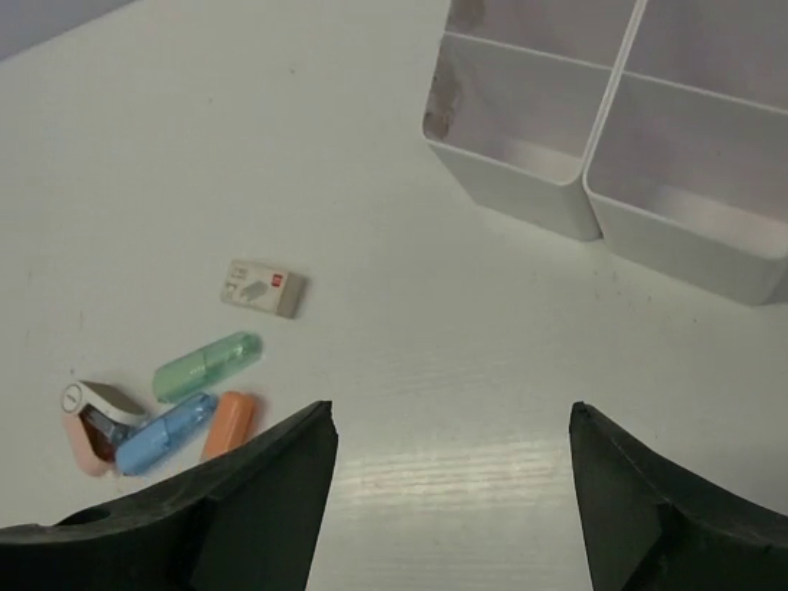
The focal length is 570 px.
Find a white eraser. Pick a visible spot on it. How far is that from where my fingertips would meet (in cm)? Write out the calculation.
Where the fingertips would meet: pixel (450, 417), depth ≈ 14.9 cm
White eraser: pixel (254, 286), depth ≈ 38.2 cm
Ahead = object depth - fingertip depth = 38.2 - 14.9 = 23.3 cm
Right of the fingertips ≈ -14.1 cm
Down from the fingertips ≈ -5.8 cm
Distance = √(ahead² + right² + down²) = √(23.3² + (-14.1)² + (-5.8)²) = 27.8 cm
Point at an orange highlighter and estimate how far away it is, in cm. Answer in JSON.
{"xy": [232, 421], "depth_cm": 36.3}
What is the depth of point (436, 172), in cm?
37.1
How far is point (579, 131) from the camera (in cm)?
30.3
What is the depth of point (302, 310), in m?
0.38
